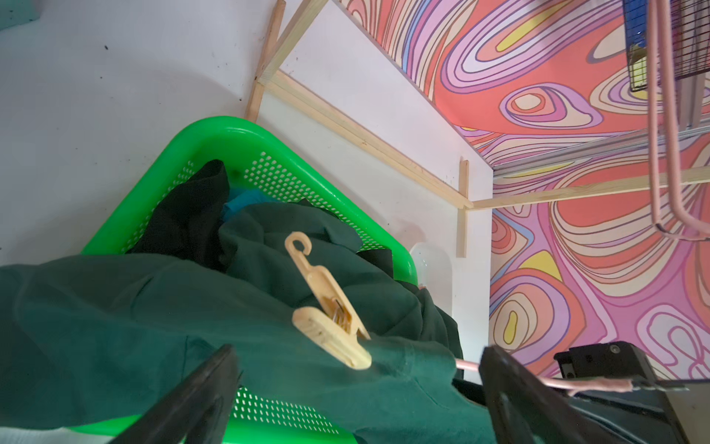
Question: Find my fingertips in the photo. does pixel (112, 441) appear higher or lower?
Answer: lower

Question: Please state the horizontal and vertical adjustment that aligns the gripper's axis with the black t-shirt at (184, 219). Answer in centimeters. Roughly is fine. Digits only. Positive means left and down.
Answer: [17, 2]

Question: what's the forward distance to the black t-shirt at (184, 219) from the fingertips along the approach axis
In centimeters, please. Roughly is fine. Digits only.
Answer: 15

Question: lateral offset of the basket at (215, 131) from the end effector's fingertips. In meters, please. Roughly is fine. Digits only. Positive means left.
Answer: 0.14

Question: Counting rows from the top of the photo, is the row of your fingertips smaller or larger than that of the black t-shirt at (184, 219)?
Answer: larger

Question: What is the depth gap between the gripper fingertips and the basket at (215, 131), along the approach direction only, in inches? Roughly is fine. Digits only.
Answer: 7

